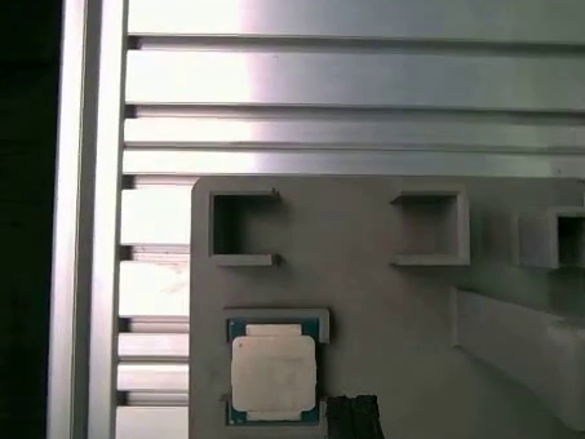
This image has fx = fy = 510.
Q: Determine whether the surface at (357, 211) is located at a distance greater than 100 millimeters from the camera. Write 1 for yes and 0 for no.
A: 1
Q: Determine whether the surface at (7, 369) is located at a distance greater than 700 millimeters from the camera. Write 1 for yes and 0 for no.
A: 1
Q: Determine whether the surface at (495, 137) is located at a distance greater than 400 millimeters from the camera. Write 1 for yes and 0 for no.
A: 0
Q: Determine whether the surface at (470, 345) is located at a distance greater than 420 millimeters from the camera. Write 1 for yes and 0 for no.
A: 0
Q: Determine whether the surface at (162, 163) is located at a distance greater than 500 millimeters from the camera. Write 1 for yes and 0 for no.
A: 0
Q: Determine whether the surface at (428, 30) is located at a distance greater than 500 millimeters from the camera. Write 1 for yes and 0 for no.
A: 0
